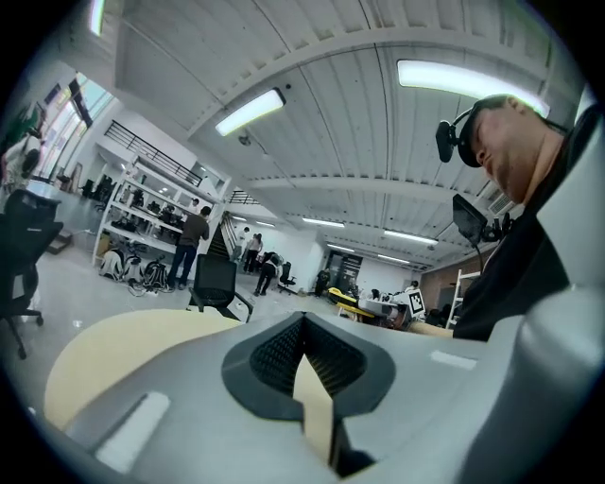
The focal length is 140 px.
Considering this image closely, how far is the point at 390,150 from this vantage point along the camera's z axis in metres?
1.489

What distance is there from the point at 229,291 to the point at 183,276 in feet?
4.915

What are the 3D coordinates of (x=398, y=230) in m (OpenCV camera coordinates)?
(2.598, -0.308, 3.444)

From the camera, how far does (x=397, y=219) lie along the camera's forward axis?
3011 mm

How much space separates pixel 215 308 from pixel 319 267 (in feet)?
13.591

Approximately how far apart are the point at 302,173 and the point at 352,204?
1378 millimetres

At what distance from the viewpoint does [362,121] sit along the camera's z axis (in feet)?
4.188

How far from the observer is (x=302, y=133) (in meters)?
1.755

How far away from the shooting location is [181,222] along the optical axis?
2281mm

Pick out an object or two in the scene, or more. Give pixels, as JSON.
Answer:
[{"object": "table", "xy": [103, 350]}]

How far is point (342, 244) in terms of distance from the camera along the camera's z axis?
16.180 feet

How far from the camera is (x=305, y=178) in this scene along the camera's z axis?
2757 mm

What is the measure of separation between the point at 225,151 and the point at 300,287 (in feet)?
15.004

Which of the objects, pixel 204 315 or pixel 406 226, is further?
pixel 406 226

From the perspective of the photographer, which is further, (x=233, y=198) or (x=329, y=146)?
(x=233, y=198)

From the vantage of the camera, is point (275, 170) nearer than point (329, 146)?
No

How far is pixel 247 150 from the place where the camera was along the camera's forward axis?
2440 mm

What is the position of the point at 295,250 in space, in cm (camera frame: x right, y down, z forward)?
(-25.9, 33.9, 504.9)
